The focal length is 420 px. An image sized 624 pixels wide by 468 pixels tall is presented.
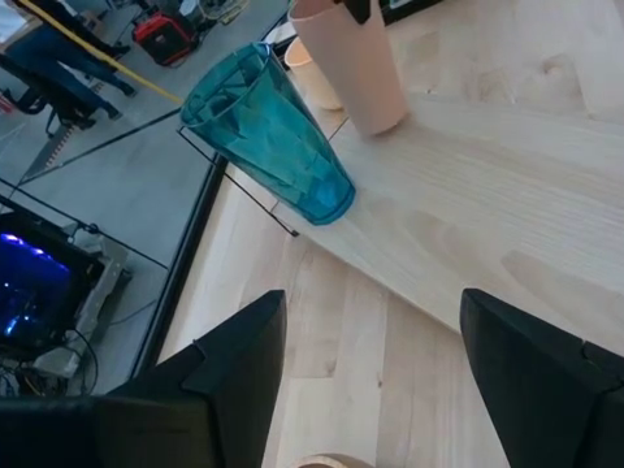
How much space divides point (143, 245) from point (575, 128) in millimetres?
2388

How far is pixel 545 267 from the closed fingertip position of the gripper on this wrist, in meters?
0.21

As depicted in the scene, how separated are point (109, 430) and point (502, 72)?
1.684 feet

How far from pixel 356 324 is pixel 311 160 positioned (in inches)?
5.98

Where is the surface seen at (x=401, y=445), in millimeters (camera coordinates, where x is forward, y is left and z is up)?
(301, -65, -154)

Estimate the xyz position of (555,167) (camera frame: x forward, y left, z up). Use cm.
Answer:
(30.4, -18.3, 5.0)

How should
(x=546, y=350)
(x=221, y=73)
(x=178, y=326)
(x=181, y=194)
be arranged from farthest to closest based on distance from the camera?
(x=181, y=194) → (x=178, y=326) → (x=221, y=73) → (x=546, y=350)

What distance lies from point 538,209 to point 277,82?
0.21 metres

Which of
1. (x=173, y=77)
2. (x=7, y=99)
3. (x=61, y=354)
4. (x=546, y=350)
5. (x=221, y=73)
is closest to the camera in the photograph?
(x=546, y=350)

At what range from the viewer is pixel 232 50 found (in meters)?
3.39

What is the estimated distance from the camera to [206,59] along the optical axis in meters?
3.59

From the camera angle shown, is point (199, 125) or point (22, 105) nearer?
point (199, 125)

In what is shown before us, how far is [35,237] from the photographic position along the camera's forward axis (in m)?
2.06

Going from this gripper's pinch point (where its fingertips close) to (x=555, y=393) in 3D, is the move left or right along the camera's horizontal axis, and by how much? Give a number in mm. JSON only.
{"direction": "right", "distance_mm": 23}

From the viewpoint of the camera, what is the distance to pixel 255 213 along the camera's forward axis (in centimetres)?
56.4

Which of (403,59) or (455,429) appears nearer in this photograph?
(455,429)

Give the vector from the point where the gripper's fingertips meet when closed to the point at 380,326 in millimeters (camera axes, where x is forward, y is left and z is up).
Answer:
(257, -43, -61)

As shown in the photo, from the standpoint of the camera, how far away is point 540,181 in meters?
0.30

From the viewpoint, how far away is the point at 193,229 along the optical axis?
0.61 metres

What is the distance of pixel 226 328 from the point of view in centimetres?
8.3

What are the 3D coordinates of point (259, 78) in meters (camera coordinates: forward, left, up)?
(0.298, 0.036, 0.109)

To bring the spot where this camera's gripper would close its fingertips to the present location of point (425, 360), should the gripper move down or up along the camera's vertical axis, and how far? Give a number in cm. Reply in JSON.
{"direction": "down", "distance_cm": 8.0}

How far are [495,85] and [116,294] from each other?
2.21 meters

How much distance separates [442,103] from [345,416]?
1.005 feet

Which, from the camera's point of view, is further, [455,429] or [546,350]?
[455,429]

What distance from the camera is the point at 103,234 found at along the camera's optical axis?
99.23 inches

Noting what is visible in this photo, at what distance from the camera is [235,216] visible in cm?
58.5
